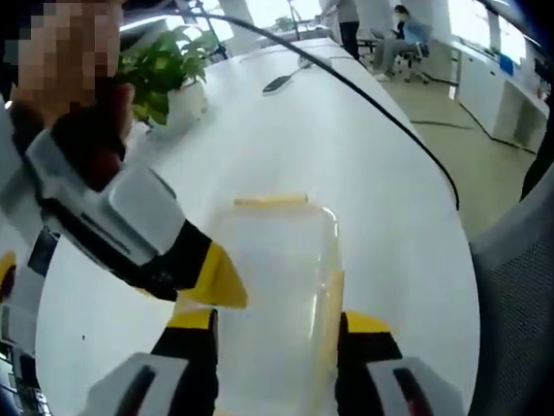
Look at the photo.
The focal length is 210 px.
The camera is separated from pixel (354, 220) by twenty-two centimetres.
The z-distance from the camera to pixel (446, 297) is fourteen centimetres.
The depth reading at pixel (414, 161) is twenty-four centimetres.
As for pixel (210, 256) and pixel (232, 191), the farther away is pixel (232, 191).
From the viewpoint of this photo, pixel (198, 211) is twenty-nine centimetres away.
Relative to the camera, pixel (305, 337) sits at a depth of sixteen centimetres.
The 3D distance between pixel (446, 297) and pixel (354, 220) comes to fourteen centimetres.
